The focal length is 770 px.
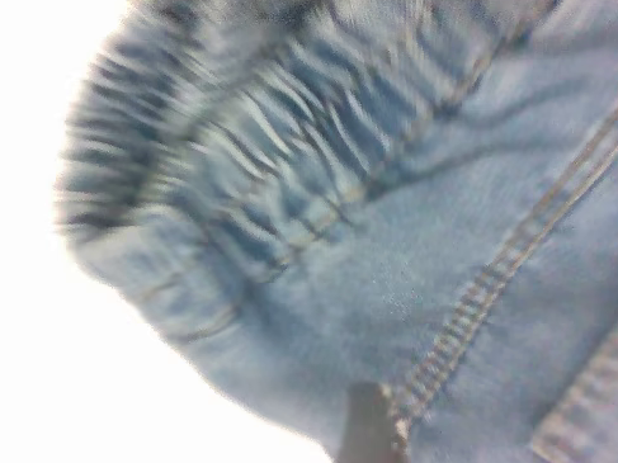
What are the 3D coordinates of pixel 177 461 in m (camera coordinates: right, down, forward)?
(-0.049, 0.086, 0.287)

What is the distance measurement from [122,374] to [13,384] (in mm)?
38

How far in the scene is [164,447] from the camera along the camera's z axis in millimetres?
286

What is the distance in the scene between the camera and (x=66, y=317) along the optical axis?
27.1 centimetres

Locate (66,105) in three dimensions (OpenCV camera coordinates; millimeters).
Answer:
(-81, -42, 256)

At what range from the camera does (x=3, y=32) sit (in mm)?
249

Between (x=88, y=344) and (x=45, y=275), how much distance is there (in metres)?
0.029

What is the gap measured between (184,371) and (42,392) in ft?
0.168

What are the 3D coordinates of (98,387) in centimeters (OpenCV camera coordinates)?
(-7.6, 5.7, 27.8)

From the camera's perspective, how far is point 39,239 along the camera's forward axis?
26.4 centimetres

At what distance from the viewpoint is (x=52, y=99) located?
255 millimetres

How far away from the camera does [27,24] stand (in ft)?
0.819

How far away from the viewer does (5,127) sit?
0.837 feet

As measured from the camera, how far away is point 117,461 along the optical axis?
285mm

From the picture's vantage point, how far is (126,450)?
0.285 metres

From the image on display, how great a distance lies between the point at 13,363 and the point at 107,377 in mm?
33

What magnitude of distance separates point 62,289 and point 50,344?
2.1cm

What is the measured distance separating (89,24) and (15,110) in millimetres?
38
